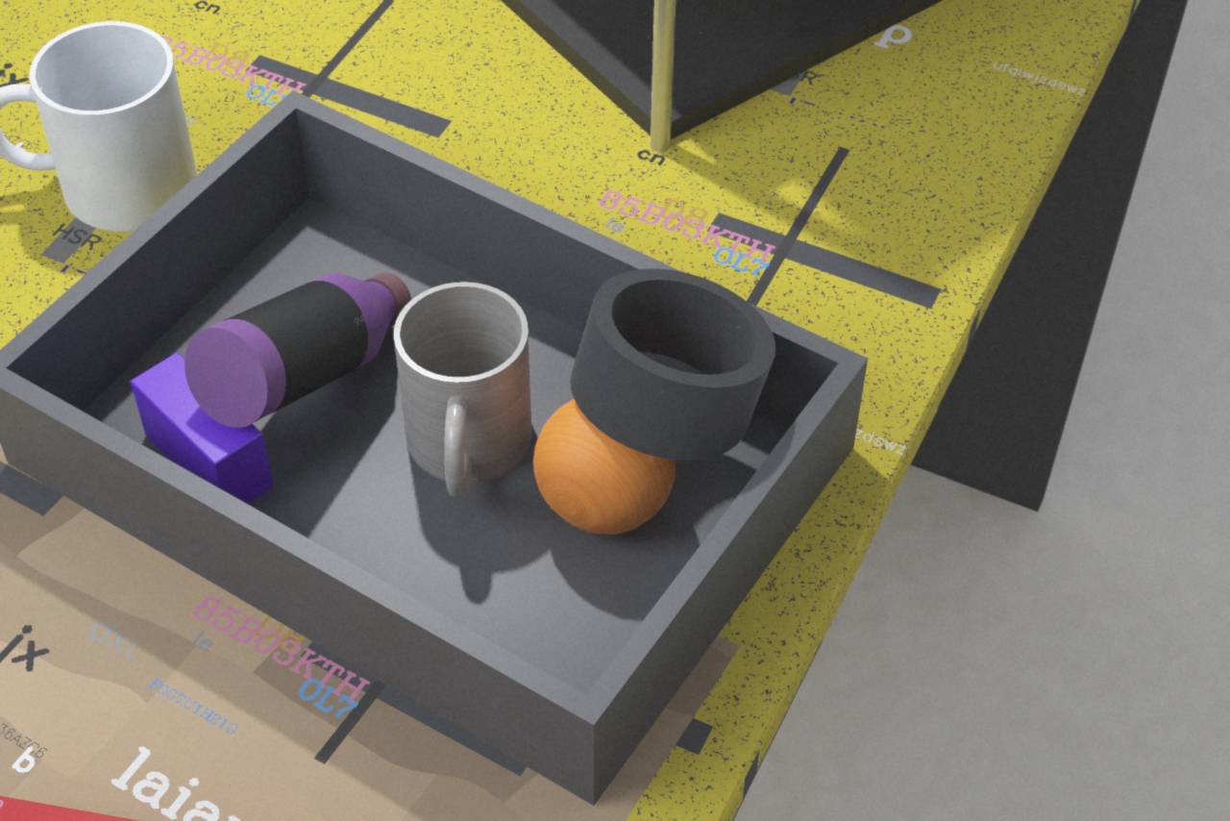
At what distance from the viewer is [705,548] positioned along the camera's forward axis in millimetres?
945

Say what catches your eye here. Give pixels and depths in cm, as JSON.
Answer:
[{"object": "block", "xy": [200, 434], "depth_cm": 102.0}, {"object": "mug", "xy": [464, 407], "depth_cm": 100.0}]

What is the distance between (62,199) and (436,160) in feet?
0.82

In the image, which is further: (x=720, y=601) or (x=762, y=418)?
(x=762, y=418)

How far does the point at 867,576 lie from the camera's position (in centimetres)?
206.0

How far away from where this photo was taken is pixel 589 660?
0.99m

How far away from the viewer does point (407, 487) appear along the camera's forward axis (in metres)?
1.06

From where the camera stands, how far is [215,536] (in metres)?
0.98

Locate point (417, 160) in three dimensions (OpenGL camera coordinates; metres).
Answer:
(-0.112, 0.142, -1.115)

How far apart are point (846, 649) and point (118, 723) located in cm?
114.3

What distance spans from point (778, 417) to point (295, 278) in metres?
0.30

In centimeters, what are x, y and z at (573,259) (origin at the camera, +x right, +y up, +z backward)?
(-2.3, 8.4, -109.0)

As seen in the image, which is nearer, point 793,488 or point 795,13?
point 793,488

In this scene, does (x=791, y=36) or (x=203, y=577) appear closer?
(x=203, y=577)

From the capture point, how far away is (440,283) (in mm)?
1153

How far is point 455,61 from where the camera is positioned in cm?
128.4

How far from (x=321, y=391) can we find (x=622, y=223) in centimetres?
21.6

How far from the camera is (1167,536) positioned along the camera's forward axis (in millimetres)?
2095
